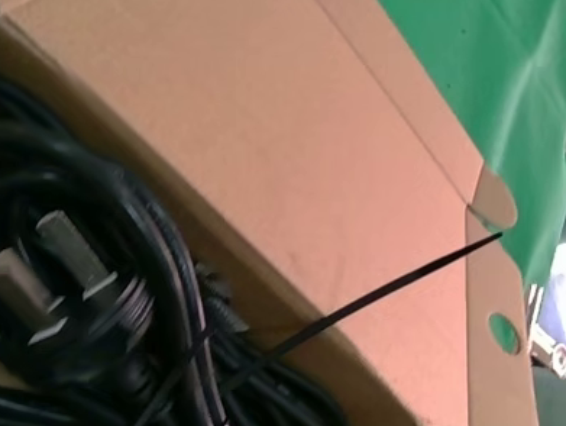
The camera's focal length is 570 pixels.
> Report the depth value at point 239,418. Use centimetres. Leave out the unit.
19.2
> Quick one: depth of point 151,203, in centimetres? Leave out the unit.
16.8
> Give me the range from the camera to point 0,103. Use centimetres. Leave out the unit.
15.5
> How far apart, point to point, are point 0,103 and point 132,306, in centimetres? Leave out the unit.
6.4
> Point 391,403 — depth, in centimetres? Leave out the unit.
21.3
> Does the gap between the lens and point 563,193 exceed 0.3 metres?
yes
